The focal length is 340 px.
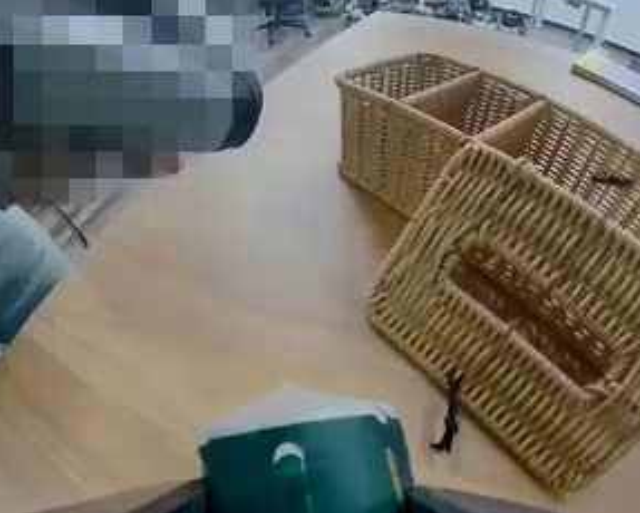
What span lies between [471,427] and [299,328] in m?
0.126

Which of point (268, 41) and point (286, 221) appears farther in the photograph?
point (268, 41)

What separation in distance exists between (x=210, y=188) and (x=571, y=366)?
0.344 meters

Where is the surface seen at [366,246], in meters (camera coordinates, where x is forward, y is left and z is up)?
(0.267, -0.037, 0.008)

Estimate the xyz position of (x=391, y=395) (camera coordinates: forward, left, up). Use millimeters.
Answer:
(188, -44, -83)

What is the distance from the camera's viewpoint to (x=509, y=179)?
176 millimetres

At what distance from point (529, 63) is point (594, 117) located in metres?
0.204

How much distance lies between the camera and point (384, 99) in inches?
9.36

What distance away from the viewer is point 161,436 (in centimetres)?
17.6

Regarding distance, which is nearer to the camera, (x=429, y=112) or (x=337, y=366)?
(x=337, y=366)

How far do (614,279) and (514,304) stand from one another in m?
0.087

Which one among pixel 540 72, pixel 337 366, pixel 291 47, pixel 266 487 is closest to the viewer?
pixel 266 487

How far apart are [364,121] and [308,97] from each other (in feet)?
0.738

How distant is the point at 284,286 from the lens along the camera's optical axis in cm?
24.6

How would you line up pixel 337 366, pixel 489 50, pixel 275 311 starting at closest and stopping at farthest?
pixel 337 366 < pixel 275 311 < pixel 489 50

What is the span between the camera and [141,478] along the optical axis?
159 mm

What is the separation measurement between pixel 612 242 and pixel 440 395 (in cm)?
12.8

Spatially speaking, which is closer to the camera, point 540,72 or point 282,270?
point 282,270

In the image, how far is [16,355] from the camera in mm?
216

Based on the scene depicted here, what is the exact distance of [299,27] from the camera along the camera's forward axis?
339.1 centimetres

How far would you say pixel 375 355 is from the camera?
0.206 metres

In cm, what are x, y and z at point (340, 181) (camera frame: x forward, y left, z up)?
(32.3, -1.9, 7.1)

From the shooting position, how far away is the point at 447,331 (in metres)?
0.189
